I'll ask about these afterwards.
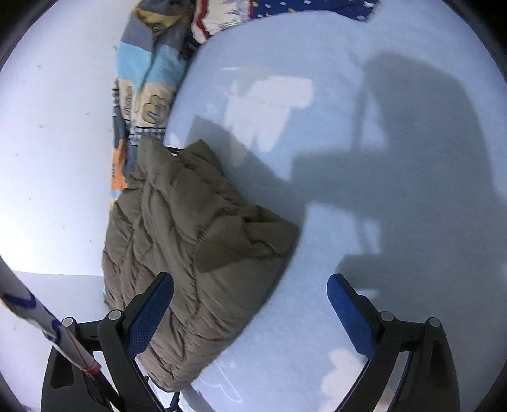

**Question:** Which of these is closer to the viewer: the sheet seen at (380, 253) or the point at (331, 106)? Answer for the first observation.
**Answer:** The sheet seen at (380, 253)

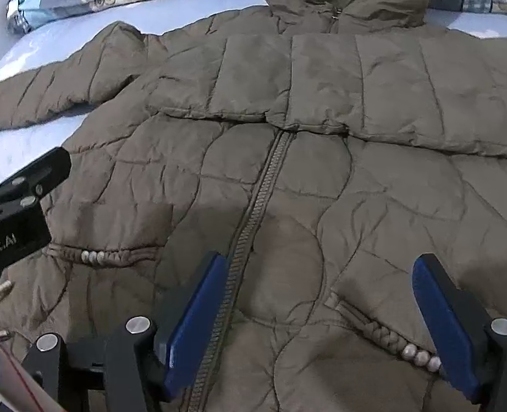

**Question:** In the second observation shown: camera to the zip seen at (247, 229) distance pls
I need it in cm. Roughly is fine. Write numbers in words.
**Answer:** Twenty-five centimetres

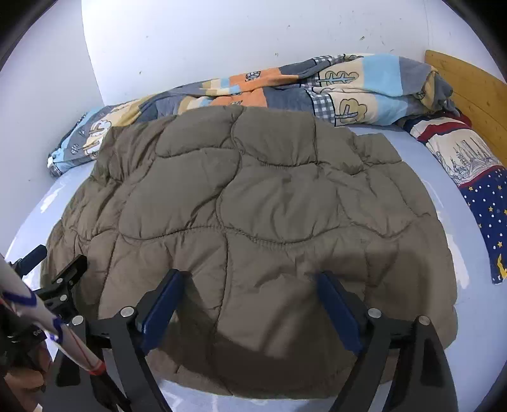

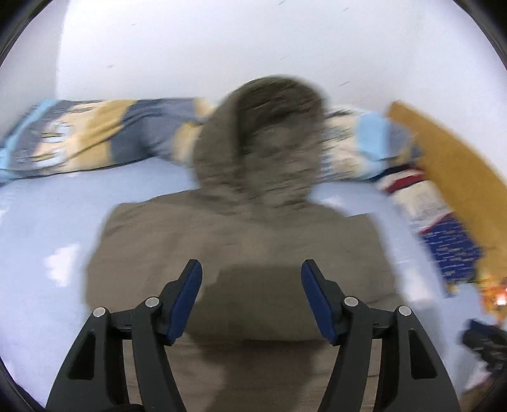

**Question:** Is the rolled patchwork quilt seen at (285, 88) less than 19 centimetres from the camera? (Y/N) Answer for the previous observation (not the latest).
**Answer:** N

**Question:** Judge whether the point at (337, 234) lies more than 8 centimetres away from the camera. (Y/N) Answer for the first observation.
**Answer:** Y

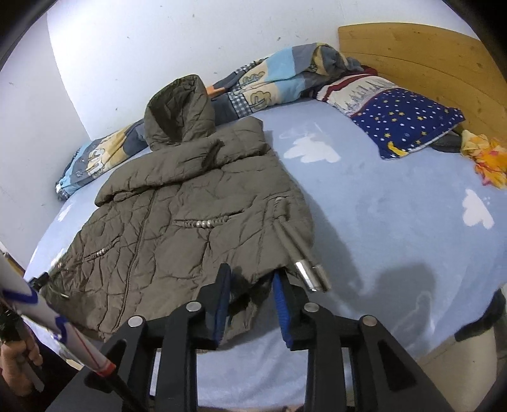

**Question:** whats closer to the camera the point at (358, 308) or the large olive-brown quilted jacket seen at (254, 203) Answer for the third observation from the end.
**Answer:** The point at (358, 308)

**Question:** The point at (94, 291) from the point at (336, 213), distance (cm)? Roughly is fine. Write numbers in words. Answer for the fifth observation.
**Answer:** Forty-three centimetres

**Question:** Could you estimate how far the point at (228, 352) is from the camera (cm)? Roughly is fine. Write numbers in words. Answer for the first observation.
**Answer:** Twenty-one centimetres

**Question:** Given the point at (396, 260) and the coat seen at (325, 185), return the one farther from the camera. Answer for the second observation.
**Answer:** The coat seen at (325, 185)

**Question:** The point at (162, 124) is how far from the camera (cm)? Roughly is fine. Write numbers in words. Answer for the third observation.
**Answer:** Twenty centimetres

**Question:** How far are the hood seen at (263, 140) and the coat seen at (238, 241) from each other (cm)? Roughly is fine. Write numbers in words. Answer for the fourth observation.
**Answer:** Twenty-five centimetres

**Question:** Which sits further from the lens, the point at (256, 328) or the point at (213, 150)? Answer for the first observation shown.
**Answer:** The point at (213, 150)

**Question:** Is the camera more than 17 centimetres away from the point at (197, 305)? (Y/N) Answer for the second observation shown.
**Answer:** N

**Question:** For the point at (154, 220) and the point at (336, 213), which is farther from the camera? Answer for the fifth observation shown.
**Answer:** The point at (154, 220)

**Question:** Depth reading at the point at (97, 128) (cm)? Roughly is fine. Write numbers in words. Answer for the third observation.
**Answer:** Fifty-four centimetres

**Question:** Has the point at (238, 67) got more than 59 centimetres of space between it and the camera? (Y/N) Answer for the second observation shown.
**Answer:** N

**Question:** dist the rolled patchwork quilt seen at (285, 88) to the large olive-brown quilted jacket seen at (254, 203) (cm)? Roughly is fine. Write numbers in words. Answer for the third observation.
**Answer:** Fifty centimetres

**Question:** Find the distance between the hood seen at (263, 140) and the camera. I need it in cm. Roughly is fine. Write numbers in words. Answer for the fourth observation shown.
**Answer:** Forty-one centimetres

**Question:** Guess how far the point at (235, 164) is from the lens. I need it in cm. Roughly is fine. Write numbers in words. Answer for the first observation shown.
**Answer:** Twenty-one centimetres

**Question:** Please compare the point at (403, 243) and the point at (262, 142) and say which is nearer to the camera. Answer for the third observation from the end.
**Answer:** The point at (403, 243)

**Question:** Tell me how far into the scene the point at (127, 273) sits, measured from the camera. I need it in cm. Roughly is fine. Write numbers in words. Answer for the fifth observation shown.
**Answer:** Twenty-five centimetres

